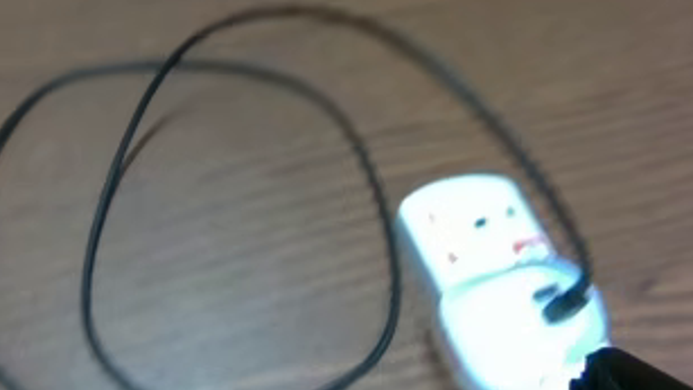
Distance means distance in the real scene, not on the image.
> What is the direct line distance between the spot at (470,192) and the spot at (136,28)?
approximately 228 mm
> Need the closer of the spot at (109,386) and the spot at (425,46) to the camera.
the spot at (109,386)
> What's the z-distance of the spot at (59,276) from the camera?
approximately 374 mm
